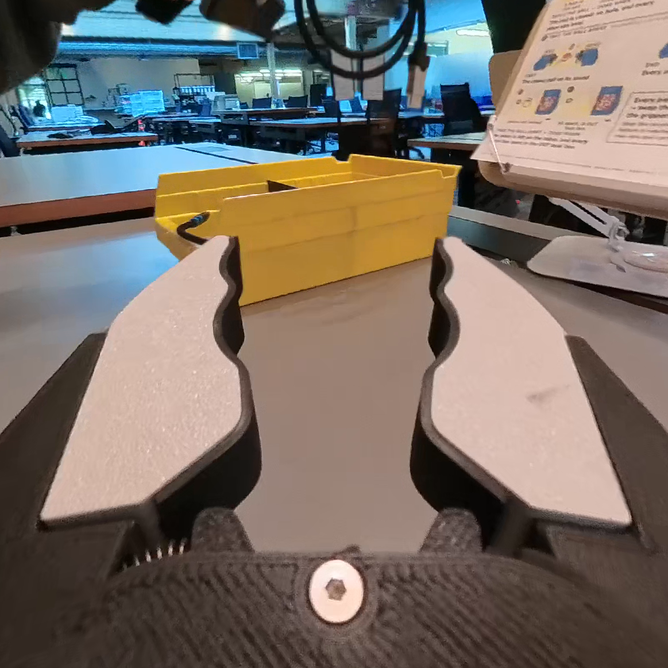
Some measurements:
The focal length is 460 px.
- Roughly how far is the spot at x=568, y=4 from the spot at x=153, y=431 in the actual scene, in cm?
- Roughly 58.3 centimetres.
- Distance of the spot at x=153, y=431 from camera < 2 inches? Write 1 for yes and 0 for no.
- 0
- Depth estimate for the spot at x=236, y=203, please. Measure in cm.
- That's 36.8 centimetres.
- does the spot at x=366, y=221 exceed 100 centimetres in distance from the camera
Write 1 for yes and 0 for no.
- 0
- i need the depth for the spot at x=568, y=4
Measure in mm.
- 439 millimetres or so.
